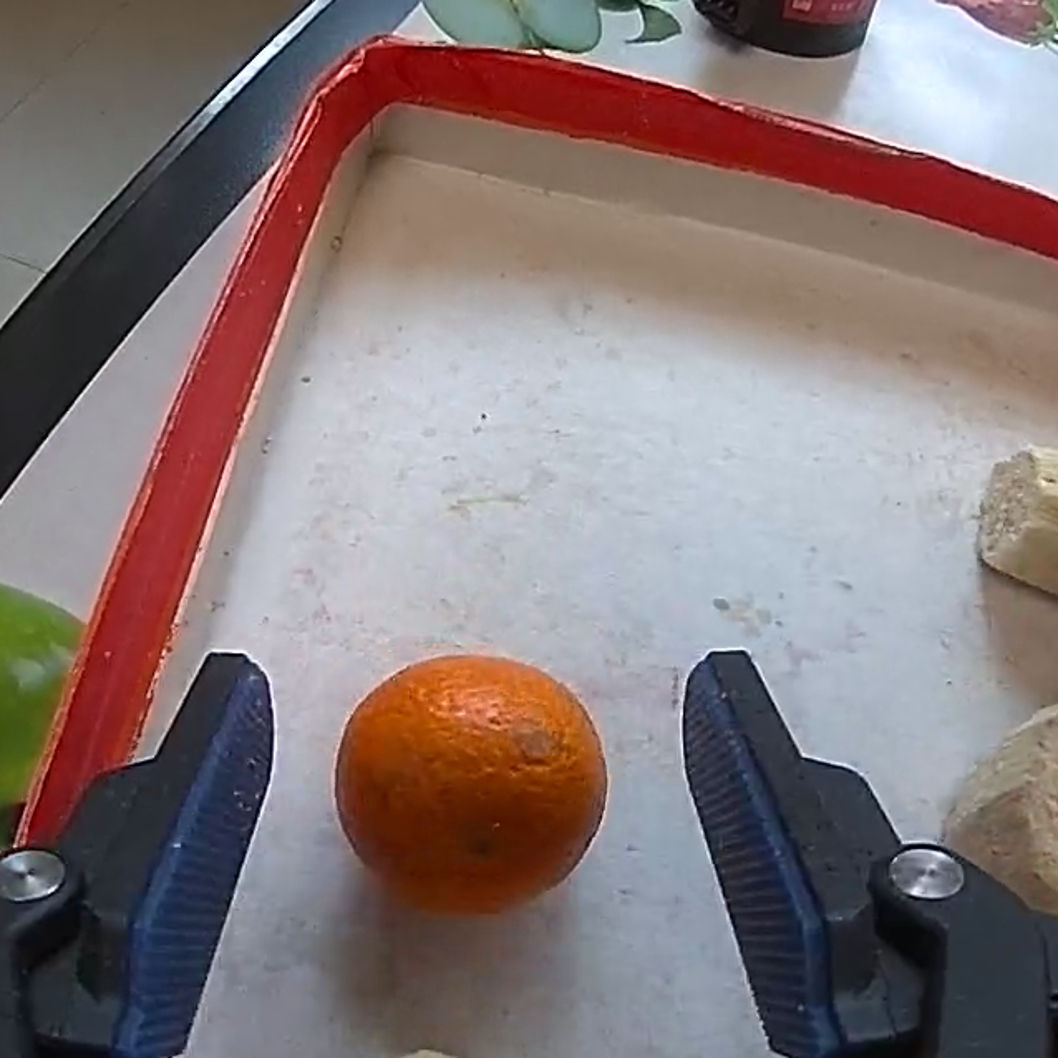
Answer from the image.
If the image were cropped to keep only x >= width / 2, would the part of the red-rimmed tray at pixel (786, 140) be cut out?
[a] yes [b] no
b
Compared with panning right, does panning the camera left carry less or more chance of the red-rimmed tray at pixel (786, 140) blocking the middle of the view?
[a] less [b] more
a
